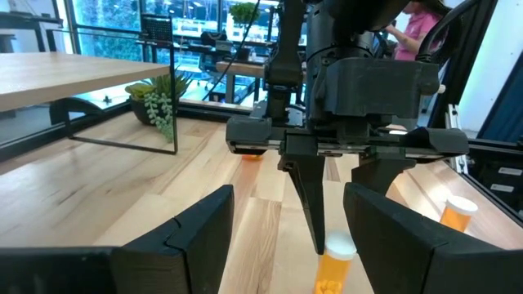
1. If you want to line up with the white cap at (x=340, y=247), is it a left or a right move?
right
2. How far in front of the end effector tip, along its axis, is the white cap at (x=340, y=247)?
roughly 62 millimeters
